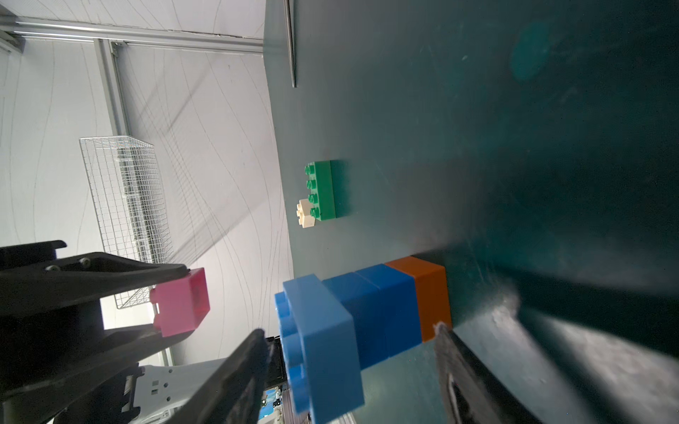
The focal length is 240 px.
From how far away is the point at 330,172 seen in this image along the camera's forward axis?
274 millimetres

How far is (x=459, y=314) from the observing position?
11.7cm

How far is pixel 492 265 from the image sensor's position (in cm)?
9.7

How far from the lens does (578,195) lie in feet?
0.226

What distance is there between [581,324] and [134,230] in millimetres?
926

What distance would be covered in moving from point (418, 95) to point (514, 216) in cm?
7.5

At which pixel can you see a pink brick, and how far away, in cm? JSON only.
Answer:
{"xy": [179, 303], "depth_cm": 16.8}

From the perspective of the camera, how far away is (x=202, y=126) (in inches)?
29.65

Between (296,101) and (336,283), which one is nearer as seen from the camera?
(336,283)

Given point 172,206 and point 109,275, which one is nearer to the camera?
point 109,275

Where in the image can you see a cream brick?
[305, 216]

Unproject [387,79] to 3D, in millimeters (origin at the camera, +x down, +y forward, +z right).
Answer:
(-76, 151, 27)

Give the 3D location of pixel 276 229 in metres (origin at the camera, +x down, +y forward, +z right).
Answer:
(0.071, 0.858, -0.245)

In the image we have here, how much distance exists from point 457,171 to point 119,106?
918 mm

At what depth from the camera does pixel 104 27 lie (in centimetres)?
62.4

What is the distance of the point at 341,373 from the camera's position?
3.24 inches

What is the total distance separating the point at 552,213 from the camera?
0.248 feet

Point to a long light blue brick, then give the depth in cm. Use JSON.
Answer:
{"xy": [327, 351], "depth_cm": 8.0}

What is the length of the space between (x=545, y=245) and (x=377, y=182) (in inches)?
4.36

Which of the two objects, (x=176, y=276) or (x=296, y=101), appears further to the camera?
(x=296, y=101)
